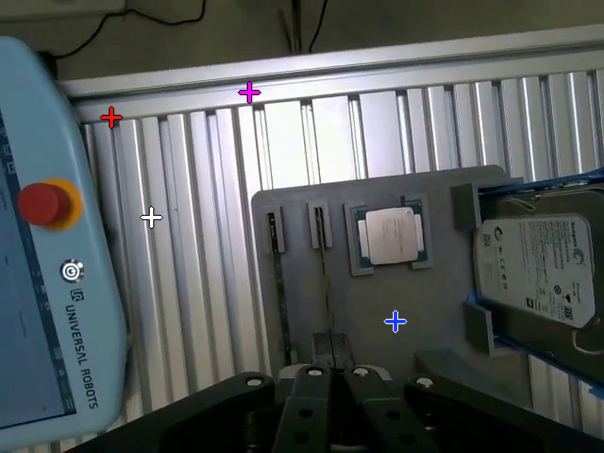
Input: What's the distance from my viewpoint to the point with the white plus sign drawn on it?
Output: Depth: 313 millimetres.
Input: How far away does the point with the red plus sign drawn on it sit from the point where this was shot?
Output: Roughly 312 millimetres from the viewpoint.
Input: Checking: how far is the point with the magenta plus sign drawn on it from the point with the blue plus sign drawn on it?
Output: Around 225 millimetres, point to point.
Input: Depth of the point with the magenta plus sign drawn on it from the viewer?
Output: It's about 311 millimetres away.
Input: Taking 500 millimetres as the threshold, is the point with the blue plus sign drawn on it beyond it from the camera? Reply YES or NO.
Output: NO
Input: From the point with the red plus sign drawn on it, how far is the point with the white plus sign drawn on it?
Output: They're about 91 millimetres apart.
